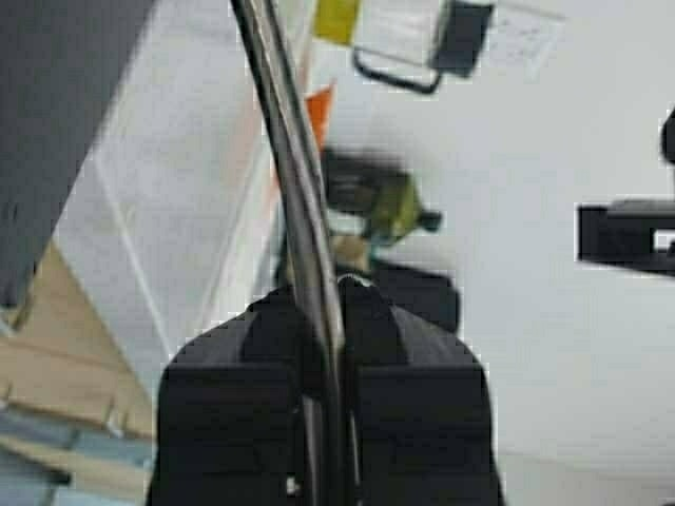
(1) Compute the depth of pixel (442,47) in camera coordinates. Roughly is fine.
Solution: approx. 0.78 meters
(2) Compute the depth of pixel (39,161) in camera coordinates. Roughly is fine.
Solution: approx. 0.19 meters
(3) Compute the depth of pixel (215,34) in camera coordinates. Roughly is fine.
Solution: approx. 0.36 meters
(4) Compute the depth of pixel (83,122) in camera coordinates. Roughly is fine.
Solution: approx. 0.21 meters
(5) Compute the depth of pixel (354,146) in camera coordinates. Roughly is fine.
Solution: approx. 1.28 meters
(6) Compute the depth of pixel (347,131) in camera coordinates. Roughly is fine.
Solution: approx. 1.25 meters
